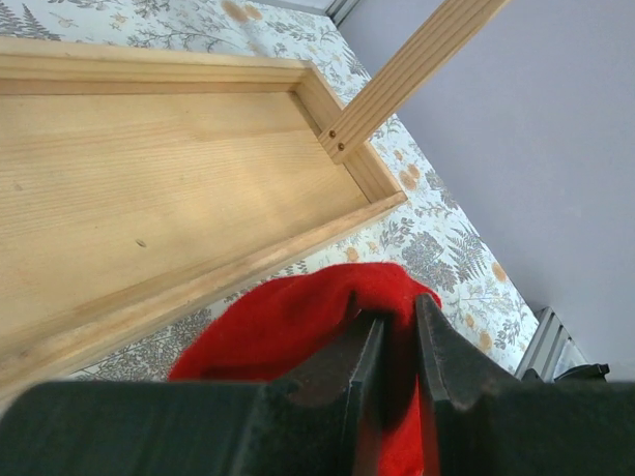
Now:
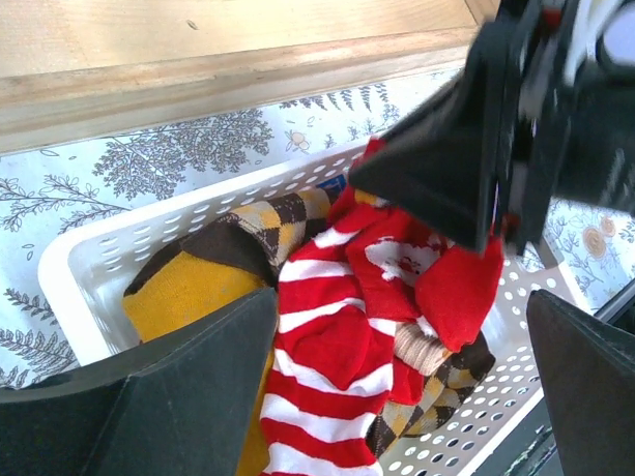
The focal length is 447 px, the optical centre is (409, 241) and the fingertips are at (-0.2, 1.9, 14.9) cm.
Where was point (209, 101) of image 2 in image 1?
[174, 318]
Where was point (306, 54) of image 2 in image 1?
[255, 262]
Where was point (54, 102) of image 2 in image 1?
[60, 363]
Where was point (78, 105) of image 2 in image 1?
[76, 356]
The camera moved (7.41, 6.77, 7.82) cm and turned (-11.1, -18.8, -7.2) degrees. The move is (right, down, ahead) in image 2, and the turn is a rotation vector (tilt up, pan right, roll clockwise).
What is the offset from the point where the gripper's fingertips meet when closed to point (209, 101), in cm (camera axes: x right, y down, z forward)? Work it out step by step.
In image 1: (174, 318)
Lens distortion: small
Corrected for the turn = (174, 318) rotated by (11.1, 18.8, 7.2) degrees = (338, 209)
Shift in x = 338 - 209 = 129 px
Pixels from centre = 338 - 409 = -71 px
Depth = (focal length * move right - pixels from centre * move ahead) / shift = (447 * 7.41 - (-71) * 7.82) / 129 = (3312.27 - (-555.22)) / 129 = 3867.49 / 129 = 30.0 cm
Right of the camera ~ -13.5 cm
Down from the camera ~ -9.5 cm
From the fingertips = (right, down, depth) - fingertips = (-13.5, -9.5, 30.0) - (-0.2, 1.9, 14.9) = (-13.3, -11.4, 15.1) cm
Between the fingers? no
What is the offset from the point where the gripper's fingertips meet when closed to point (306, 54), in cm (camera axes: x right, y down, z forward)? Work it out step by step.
In image 1: (255, 262)
Lens distortion: small
Corrected for the turn = (255, 262) rotated by (11.1, 18.8, 7.2) degrees = (411, 166)
Shift in y = 166 - 54 = 112 px
Pixels from centre = 166 - 241 = -75 px
Depth = (focal length * move down - pixels from centre * move ahead) / shift = (447 * 6.77 - (-75) * 7.82) / 112 = (3026.19 - (-586.5)) / 112 = 3612.69 / 112 = 32.3 cm
Right of the camera ~ -7.5 cm
Down from the camera ~ -13.7 cm
From the fingertips = (right, down, depth) - fingertips = (-7.5, -13.7, 32.3) - (-0.2, 1.9, 14.9) = (-7.3, -15.6, 17.4) cm
Between the fingers? no
